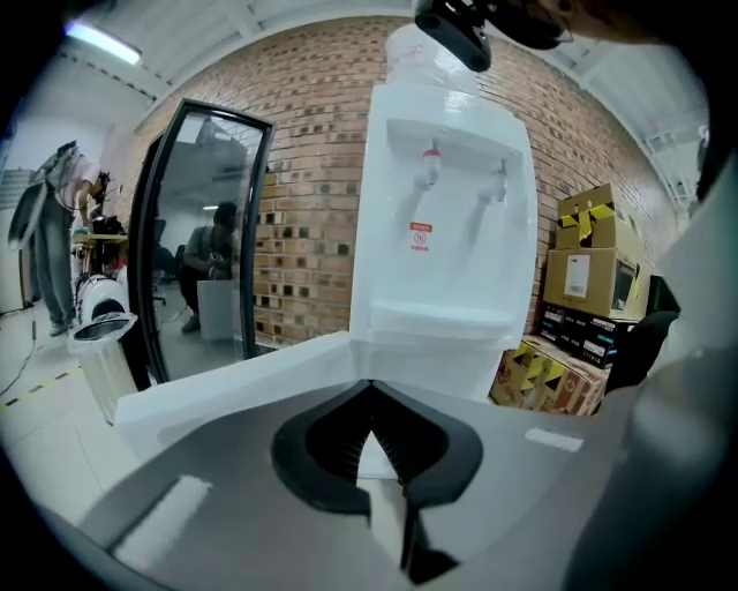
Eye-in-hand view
Q: camera to the surface at (268, 391) distance pls
A: 14.4 centimeters
Q: camera to the brick wall seen at (311, 174) distance pls
A: 61.2 centimeters
Q: camera to the surface at (454, 320) distance pls
A: 21.4 centimeters
Q: camera to the surface at (436, 249) distance pls
A: 25.5 centimeters
Q: camera to the surface at (247, 207) distance pls
A: 48.5 centimeters
